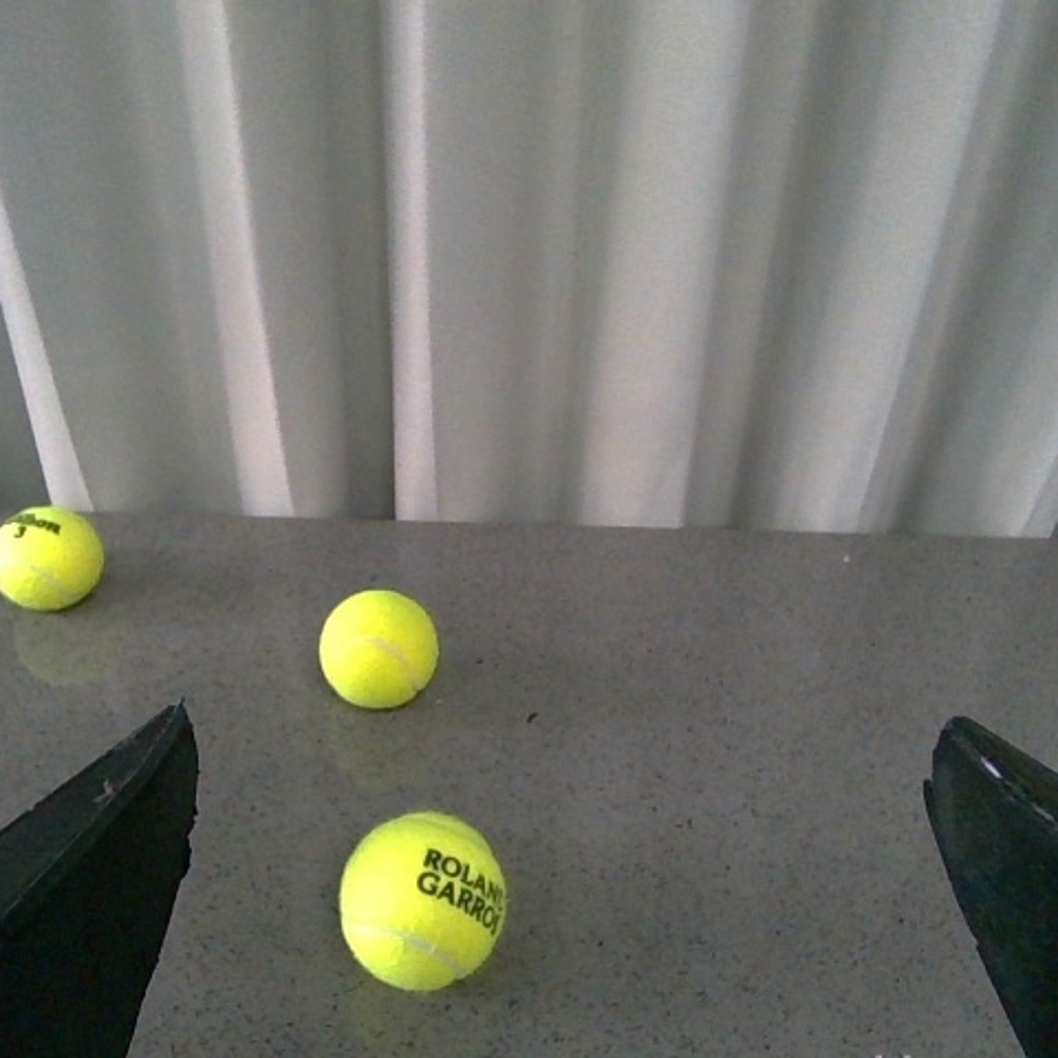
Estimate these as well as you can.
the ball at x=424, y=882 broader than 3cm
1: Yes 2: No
1

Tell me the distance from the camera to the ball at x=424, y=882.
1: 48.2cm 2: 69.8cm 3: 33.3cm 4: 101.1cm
3

